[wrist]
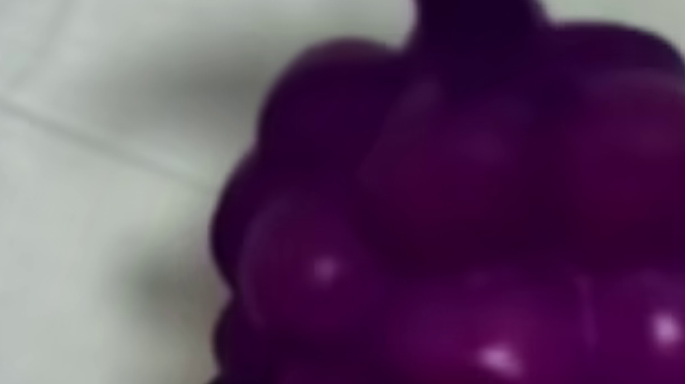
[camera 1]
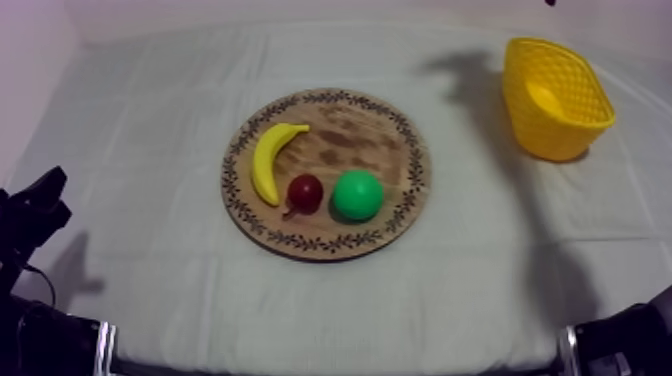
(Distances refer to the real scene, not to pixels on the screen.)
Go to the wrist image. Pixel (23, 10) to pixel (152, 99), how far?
79 mm.
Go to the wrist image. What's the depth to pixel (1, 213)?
373 mm.
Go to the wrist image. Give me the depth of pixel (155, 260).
376 mm.
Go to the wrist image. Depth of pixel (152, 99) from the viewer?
384 mm.
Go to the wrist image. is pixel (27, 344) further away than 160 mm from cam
Yes.
